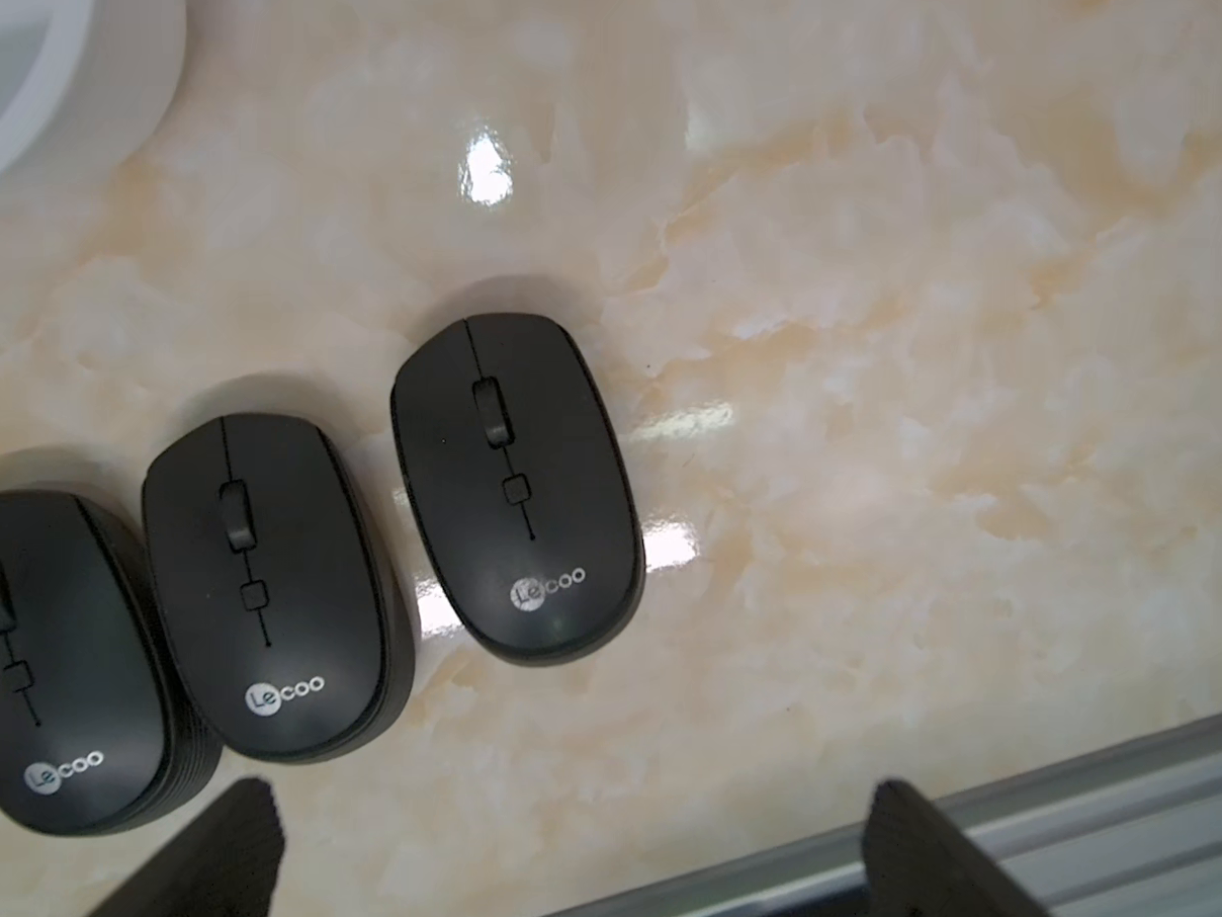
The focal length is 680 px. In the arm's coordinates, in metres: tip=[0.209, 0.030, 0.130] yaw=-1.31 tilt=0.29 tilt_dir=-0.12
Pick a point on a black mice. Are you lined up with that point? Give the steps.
Black mice: pixel (510, 460)
Where the gripper would land: (541, 583)
Gap right in the picture ≈ -0.008 m
Gap up in the picture ≈ 0.030 m
Picture right, in the arm's axes = (cos(yaw), sin(yaw)) = (cos(-1.31), sin(-1.31)) = (0.258, -0.966)
Picture up, in the arm's axes = (-sin(yaw), cos(yaw)) = (0.966, 0.258)
Move = gap right × picture right + gap up × picture up = -0.008 × (0.258, -0.966) + 0.030 × (0.966, 0.258) = (0.027, 0.015) m
Goal = tip + move = (0.209, 0.030) + (0.027, 0.015) = (0.236, 0.045) m
Length of the move = √(0.027² + 0.015²) = 0.031 m
Lined up (within 0.02 m)? 0.031 ≥ 0.02, so no
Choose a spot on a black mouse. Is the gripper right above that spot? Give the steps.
Black mouse: pixel (85, 742)
Where the gripper would land: (541, 583)
Gap right in the picture ≈ -0.118 m
Gap up in the picture ≈ -0.038 m
Picture right, in the arm's axes = (cos(yaw), sin(yaw)) = (cos(-1.31), sin(-1.31)) = (0.258, -0.966)
Picture up, in the arm's axes = (-sin(yaw), cos(yaw)) = (0.966, 0.258)
Move = gap right × picture right + gap up × picture up = -0.118 × (0.258, -0.966) + (-0.038) × (0.966, 0.258) = (-0.067, 0.104) m
Goal = tip + move = (0.209, 0.030) + (-0.067, 0.104) = (0.142, 0.134) m
Length of the move = √((-0.067)² + 0.104²) = 0.124 m
Lined up (within 0.02 m)? 0.124 ≥ 0.02, so no
